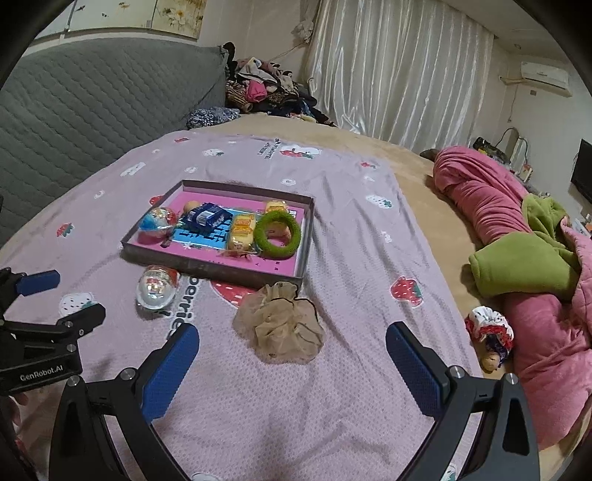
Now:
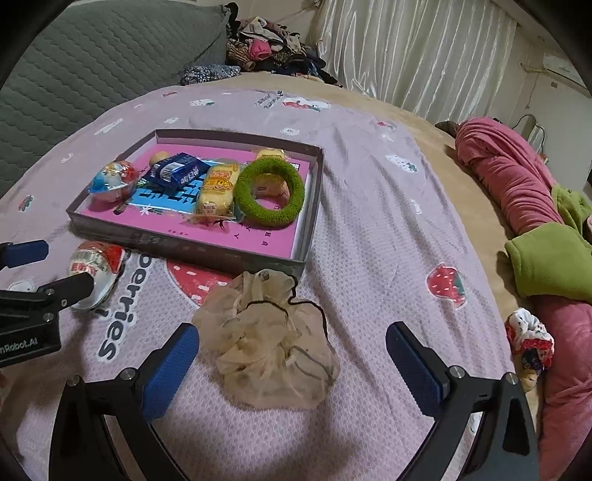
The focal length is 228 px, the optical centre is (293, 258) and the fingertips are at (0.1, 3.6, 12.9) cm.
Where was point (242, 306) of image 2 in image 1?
[267, 301]
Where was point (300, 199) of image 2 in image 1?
[298, 239]
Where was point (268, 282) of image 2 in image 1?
[282, 288]
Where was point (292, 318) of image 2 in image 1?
[296, 308]
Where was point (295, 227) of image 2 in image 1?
[295, 257]
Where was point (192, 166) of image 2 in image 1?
[219, 214]
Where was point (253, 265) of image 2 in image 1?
[270, 281]
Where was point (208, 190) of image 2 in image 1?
[236, 233]
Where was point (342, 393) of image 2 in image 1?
[328, 354]
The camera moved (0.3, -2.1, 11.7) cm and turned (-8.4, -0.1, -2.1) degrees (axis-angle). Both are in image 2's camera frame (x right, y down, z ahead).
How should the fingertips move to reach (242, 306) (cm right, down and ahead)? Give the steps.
In image 1: (267, 301)
Lens distortion: small
Without the rotation = (267, 301) rotated by (8.4, 0.1, 2.1) degrees = (267, 266)
Parallax in y = 266 − 306 = -40 px
Pixels from centre = 266 − 258 = 8 px
Depth = (focal length × move down − pixels from centre × move ahead) / parallax = (228 × (-2.1) − 8 × 11.7) / (-40) = (-478.8 − 93.6) / (-40) = -572.4 / (-40) = 14.3 cm
Right of the camera = (x − centre x) × depth / focal length = (242 − 293) × 14.3 / 228 = -3.2 cm
Down from the camera = (y − centre y) × depth / focal length = (306 − 258) × 14.3 / 228 = 3.0 cm
From the fingertips = (right, down, depth) − fingertips = (-3.2, 3.0, 14.3) − (0.1, 3.6, 12.9) = (-3.3, -0.6, 1.4) cm
Is that point where the fingertips would close? maybe
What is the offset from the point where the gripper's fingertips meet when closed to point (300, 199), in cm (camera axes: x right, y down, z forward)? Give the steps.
In image 1: (298, 239)
Lens distortion: small
Without the rotation = (298, 239) rotated by (8.4, 0.1, 2.1) degrees = (300, 205)
Parallax in y = 205 − 199 = 6 px, too small to triangulate
Depth ≈ 23.2 cm
Right of the camera ≈ 0.7 cm
Down from the camera ≈ -6.2 cm
From the fingertips = (right, down, depth) − fingertips = (0.7, -6.2, 23.2) − (0.1, 3.6, 12.9) = (0.6, -9.8, 10.3) cm
Is that point where the fingertips would close? no
